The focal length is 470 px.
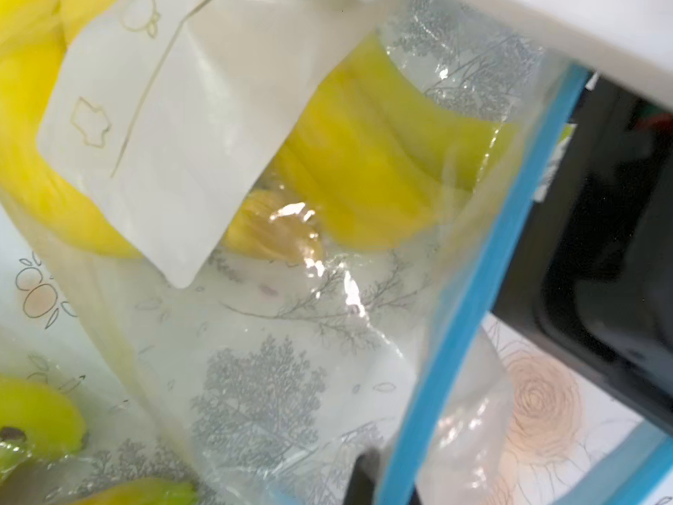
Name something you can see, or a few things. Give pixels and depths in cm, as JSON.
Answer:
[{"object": "zip-top bag", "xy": [277, 341], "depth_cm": 19.5}]

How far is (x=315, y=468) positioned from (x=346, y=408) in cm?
2.2

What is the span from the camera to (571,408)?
0.189 m

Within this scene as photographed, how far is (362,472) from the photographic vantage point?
9.0 centimetres

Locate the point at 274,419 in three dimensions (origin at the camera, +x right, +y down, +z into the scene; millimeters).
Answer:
(-22, 58, 189)

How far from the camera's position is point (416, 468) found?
83 mm

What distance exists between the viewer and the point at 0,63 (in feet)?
0.500

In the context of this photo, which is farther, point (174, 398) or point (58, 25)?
point (174, 398)

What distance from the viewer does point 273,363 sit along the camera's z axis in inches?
7.61

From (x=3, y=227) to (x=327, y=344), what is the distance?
0.140 metres

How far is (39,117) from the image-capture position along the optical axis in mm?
152

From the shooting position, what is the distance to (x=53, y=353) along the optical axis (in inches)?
7.69

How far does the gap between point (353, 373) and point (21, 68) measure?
0.149 m

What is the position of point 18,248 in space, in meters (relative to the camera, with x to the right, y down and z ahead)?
(-0.127, -0.003, 0.204)

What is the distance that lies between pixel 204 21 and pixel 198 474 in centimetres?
14.6

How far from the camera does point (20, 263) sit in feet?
0.664
